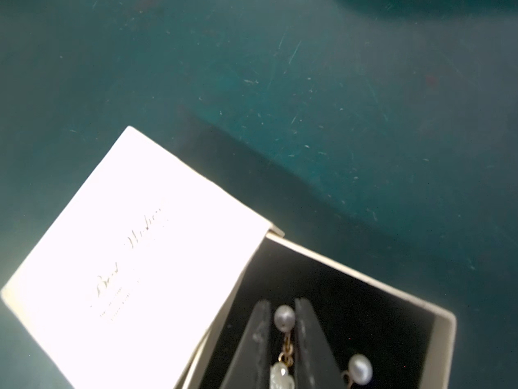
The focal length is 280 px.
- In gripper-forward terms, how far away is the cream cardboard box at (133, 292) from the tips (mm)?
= 10
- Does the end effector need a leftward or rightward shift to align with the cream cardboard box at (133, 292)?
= left
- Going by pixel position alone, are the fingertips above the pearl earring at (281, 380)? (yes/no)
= yes
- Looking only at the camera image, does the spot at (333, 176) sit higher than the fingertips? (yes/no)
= yes
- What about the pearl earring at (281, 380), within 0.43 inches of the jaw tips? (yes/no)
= no
